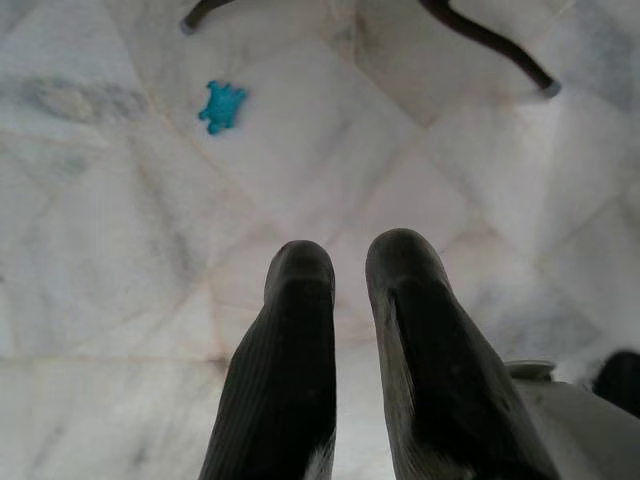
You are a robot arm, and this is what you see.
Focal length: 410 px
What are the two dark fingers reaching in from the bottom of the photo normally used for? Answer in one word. Gripping
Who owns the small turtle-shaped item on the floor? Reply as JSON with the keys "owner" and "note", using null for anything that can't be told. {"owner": null, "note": "The photo doesn't show who owns it."}
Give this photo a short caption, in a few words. Gripper above a marble floor
Which is farther out, the spot at pixel (x=407, y=235) or the spot at pixel (x=43, y=36)? The spot at pixel (x=43, y=36).
